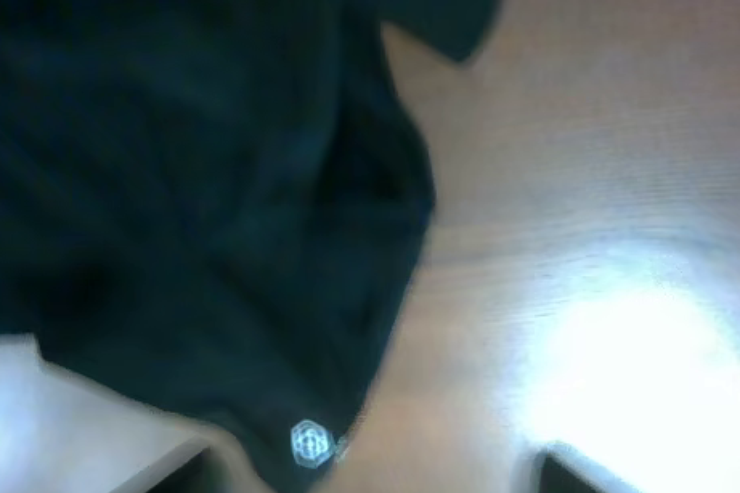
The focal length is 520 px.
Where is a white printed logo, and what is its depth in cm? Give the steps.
Position in the image: (310, 437)
Edges: (293, 456), (327, 431)
Apparent size = sqrt((327 - 293)**2 + (456 - 431)**2) = 42 px
Real size ~ 2.5 cm
Depth = focal length * real size / apparent size = 520 * 2.5 / 42 = 31.0 cm
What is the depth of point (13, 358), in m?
0.275
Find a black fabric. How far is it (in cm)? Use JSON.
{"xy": [150, 188], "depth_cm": 24.1}
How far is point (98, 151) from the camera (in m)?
0.235
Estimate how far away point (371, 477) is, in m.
0.301
